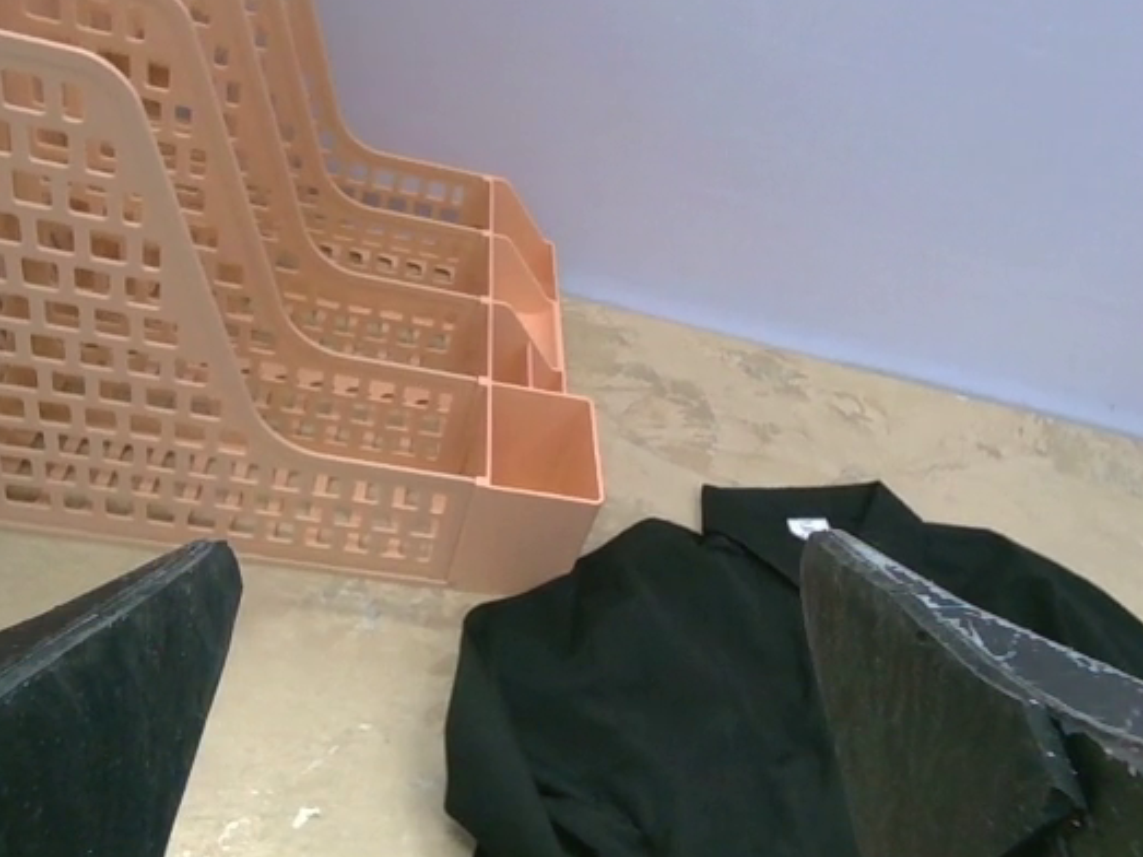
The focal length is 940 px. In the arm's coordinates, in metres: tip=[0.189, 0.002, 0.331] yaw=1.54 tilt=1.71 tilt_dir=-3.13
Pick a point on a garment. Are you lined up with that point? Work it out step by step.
Garment: at (641, 768)
Spot straight below the gripper: below the image
Gap right in the image: about 0.130 m
Gap up in the image: about 0.144 m
Image right, in the arm's axes = (cos(yaw), sin(yaw)) = (cos(1.54), sin(1.54)) = (0.031, 1.000)
Image up, in the arm's axes = (-sin(yaw), cos(yaw)) = (-1.000, 0.031)
Move = gap right * image right + gap up * image up = 0.130 * (0.031, 1.000) + 0.144 * (-1.000, 0.031) = (-0.140, 0.134) m
New position = tip + move = (0.189, 0.002) + (-0.140, 0.134) = (0.049, 0.136) m
Distance to move = sqrt((-0.140)^2 + 0.134^2) = 0.194 m
Lined up (within 0.02 m)? 0.194 >= 0.02, so no
